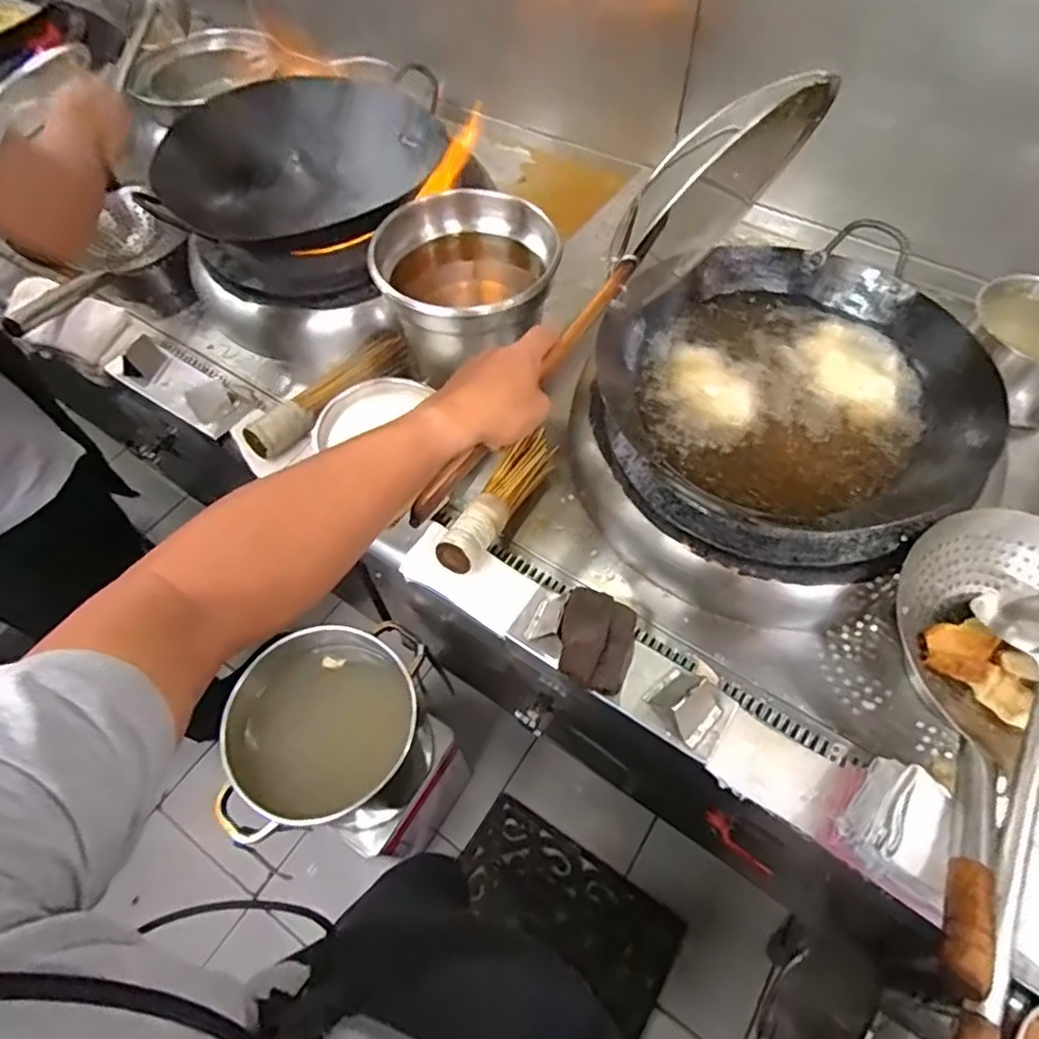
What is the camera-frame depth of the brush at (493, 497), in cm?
80.9
